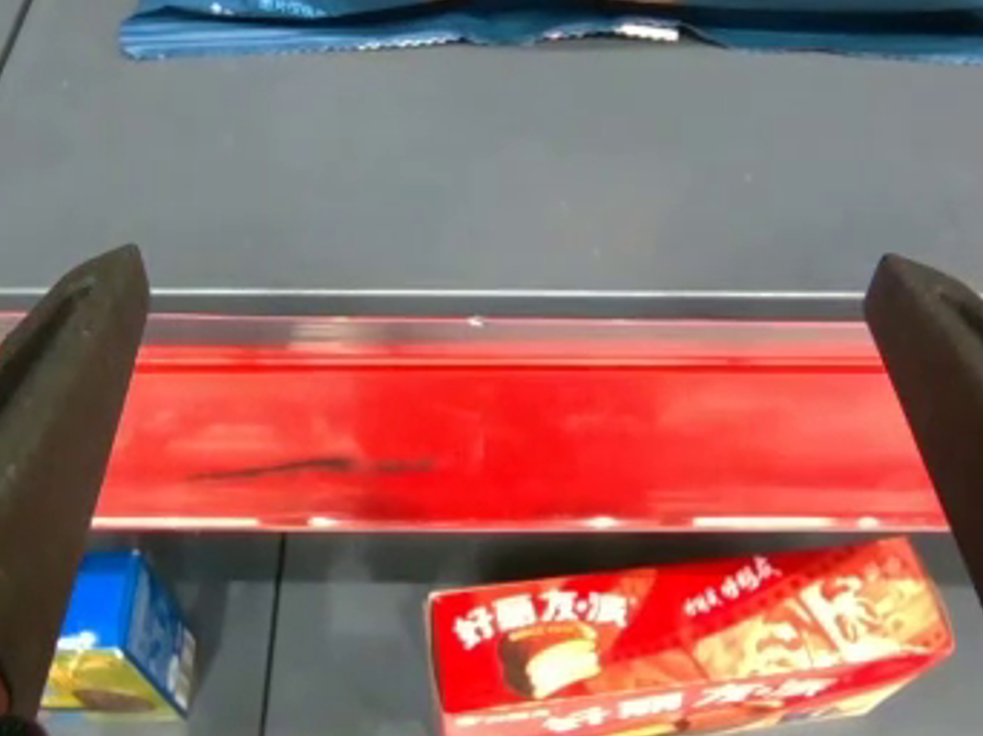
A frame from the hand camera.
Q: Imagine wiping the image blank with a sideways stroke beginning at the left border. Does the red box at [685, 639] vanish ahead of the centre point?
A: no
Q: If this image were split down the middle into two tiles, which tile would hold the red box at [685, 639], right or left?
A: right
